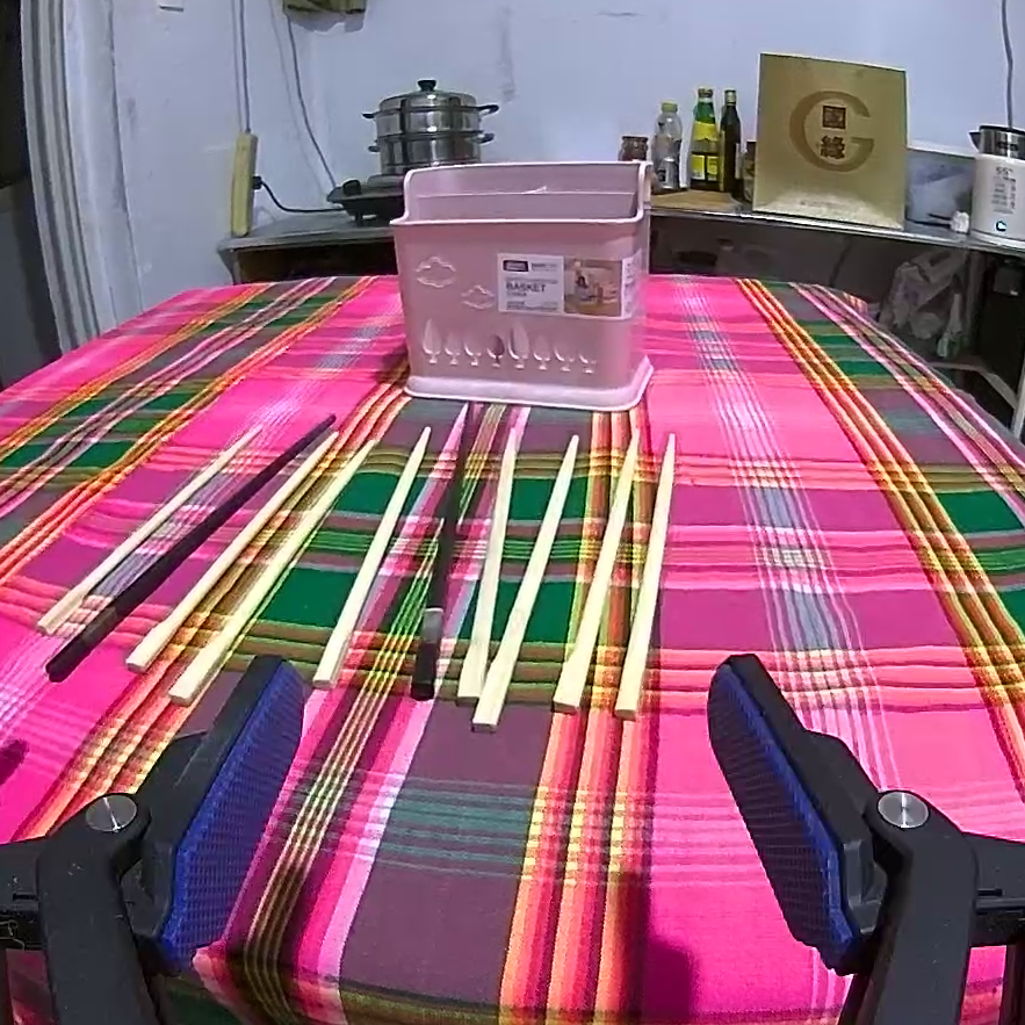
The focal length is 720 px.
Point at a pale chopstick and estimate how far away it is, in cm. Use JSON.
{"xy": [398, 499], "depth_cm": 32.1}
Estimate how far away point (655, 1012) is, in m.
0.119
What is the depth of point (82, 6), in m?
0.952
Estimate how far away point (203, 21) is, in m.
1.206
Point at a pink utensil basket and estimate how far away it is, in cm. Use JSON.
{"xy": [520, 264], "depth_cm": 38.3}
